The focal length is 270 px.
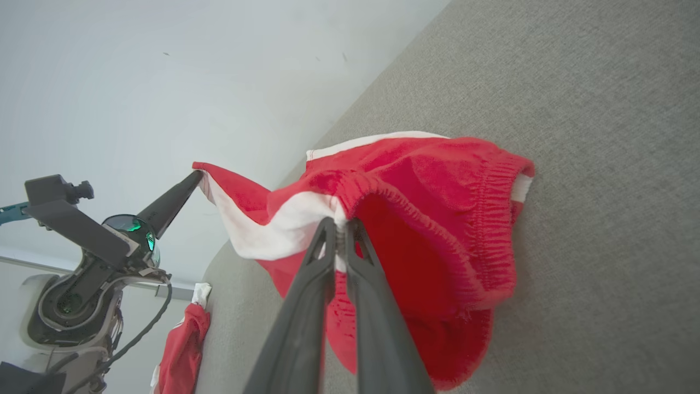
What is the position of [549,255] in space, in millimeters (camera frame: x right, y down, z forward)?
(103, 31, 135)

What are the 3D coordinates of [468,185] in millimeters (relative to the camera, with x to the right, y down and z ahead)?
(62, -5, 137)

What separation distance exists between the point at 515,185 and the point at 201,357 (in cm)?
53.3

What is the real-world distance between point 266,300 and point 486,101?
324 millimetres

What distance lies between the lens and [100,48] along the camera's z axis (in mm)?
419

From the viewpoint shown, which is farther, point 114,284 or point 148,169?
point 148,169

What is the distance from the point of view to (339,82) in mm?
508

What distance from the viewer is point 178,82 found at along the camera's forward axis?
0.477 m

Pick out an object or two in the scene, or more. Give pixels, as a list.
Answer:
- garment [426, 219]

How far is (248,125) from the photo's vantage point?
0.557m

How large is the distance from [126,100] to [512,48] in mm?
617

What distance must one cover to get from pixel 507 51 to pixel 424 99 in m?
0.074

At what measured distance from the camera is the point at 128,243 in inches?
8.97

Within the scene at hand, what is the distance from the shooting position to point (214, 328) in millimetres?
454

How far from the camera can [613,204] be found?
12.3 cm

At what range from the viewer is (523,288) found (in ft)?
0.455

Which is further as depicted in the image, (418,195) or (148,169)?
(148,169)

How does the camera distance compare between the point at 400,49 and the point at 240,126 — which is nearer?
the point at 400,49
